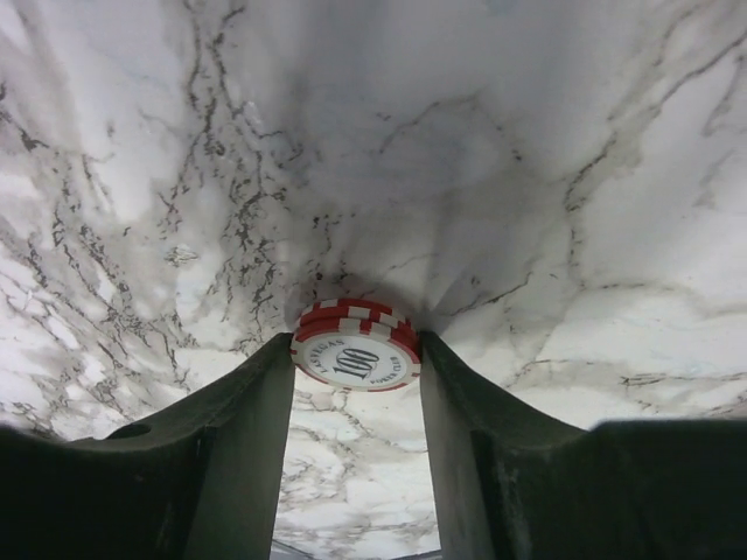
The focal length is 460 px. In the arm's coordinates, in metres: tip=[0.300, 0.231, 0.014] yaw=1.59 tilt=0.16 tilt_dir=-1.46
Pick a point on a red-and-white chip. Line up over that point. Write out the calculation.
Red-and-white chip: pixel (354, 355)
Going straight down, the gripper lands at: (357, 343)
Error right in the picture ≈ 0.001 m
Error up in the picture ≈ 0.009 m, after correcting for the viewing angle (in raw pixels, the point is below the landing spot)
Picture right, in the arm's axes = (cos(yaw), sin(yaw)) = (cos(1.59), sin(1.59)) = (-0.019, 1.000)
Picture up, in the arm's axes = (-sin(yaw), cos(yaw)) = (-1.000, -0.019)
Move = error right × picture right + error up × picture up = 0.001 × (-0.019, 1.000) + 0.009 × (-1.000, -0.019) = (-0.009, 0.001) m
New position = tip + move = (0.300, 0.231) + (-0.009, 0.001) = (0.291, 0.232) m
Length of the move = √((-0.009)² + 0.001²) = 0.009 m
Lined up to begin with (within 0.02 m)? 0.009 < 0.02, so yes
